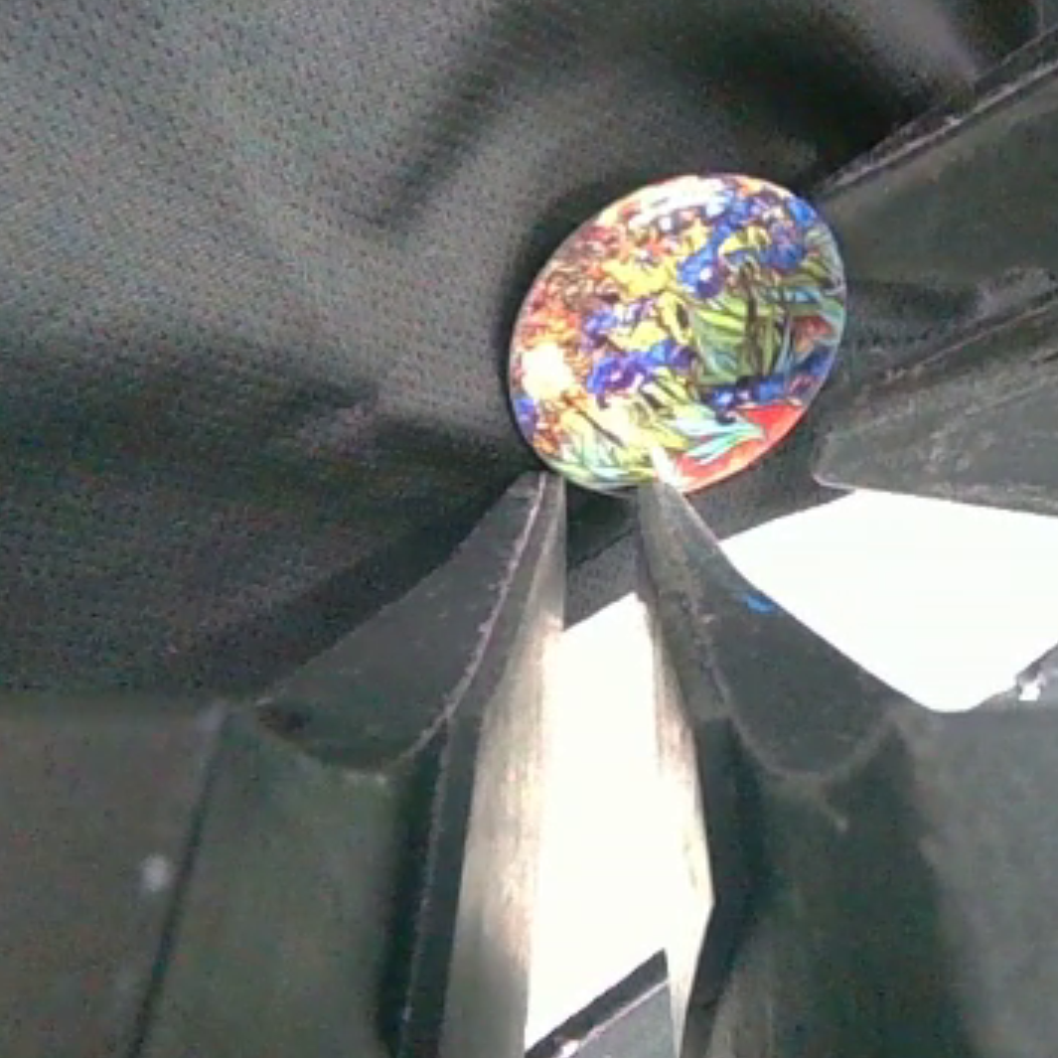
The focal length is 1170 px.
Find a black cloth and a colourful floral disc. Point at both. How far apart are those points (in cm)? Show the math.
Black cloth: at (183, 16), depth ≈ 10.8 cm
Colourful floral disc: at (678, 329), depth ≈ 13.8 cm
Difference across the image ≈ 5.5 cm
Depth difference = 13.8 − 10.8 = 3.0 cm
Distance = √(difference across the image² + depth difference²) = √(5.5² + 3.0²) = 6.3 cm
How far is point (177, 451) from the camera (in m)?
0.119
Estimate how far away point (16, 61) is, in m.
0.101
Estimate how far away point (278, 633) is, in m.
0.133
